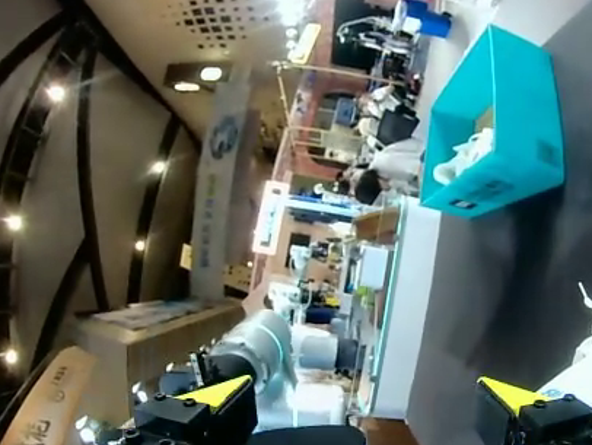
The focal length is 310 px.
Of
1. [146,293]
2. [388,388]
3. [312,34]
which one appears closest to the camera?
[388,388]

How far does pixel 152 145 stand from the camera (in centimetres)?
655.0

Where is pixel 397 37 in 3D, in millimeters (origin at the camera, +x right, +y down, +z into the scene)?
(1725, -3763, 5067)

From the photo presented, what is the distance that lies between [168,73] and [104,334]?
5.655m

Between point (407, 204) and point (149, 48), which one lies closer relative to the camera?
point (407, 204)

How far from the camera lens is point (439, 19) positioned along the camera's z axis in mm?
3451

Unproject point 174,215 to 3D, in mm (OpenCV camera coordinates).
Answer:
(-3137, -275, 7461)

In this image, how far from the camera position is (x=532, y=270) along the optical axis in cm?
38.7

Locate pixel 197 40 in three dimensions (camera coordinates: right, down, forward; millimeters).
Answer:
(-2303, -3919, 5536)

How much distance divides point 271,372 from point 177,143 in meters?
7.844

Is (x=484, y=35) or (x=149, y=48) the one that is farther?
(x=149, y=48)

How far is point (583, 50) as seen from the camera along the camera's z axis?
0.277 m

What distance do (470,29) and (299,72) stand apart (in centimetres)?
385.5

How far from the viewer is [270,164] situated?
7.160 metres

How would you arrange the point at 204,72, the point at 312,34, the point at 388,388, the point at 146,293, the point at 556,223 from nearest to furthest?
1. the point at 556,223
2. the point at 388,388
3. the point at 312,34
4. the point at 204,72
5. the point at 146,293

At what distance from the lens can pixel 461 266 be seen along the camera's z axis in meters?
0.685

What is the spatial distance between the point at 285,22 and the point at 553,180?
633.1 centimetres

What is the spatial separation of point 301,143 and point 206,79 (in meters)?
2.722

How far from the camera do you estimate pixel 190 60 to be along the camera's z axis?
599.2cm

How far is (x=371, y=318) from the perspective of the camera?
61.48 inches

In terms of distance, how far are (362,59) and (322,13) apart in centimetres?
133.3

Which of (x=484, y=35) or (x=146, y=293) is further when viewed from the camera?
(x=146, y=293)

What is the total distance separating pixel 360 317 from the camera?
1904 millimetres
